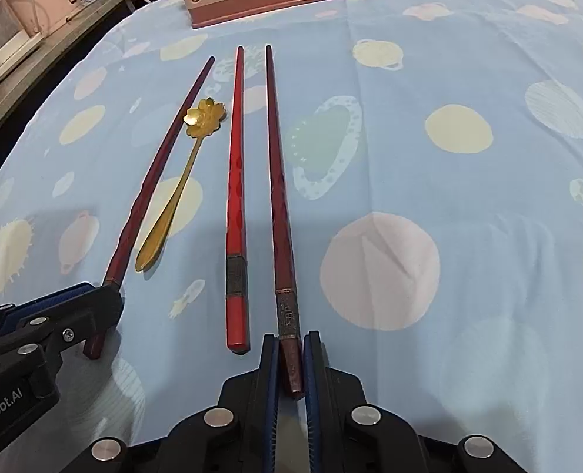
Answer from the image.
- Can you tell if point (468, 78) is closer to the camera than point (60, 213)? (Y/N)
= Y.
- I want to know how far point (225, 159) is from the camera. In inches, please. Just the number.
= 7.6
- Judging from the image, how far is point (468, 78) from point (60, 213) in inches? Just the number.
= 10.9
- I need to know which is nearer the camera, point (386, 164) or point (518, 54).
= point (386, 164)
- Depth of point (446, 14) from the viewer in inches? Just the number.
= 9.2
